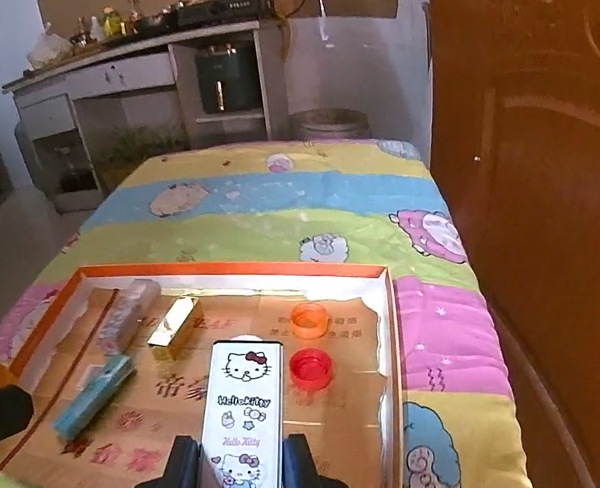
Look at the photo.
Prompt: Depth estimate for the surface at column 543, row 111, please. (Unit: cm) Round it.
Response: 45 cm

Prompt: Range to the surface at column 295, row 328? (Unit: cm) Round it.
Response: 31 cm

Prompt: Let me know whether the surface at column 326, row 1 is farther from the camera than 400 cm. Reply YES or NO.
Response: NO

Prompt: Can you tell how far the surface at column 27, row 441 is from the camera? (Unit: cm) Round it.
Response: 22 cm

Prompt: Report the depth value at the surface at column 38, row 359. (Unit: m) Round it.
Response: 0.29 m

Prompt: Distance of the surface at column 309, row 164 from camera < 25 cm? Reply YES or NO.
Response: NO

